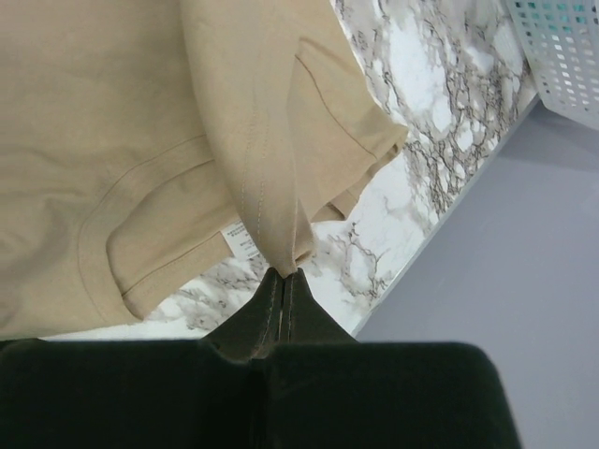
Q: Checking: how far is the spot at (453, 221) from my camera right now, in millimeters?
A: The spot at (453, 221) sits about 439 mm away.
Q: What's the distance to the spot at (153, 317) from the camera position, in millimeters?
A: The depth is 272 mm.
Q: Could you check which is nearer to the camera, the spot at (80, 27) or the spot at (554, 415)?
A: It's the spot at (80, 27).
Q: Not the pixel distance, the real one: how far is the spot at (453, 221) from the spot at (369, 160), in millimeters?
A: About 200 mm, straight-line.
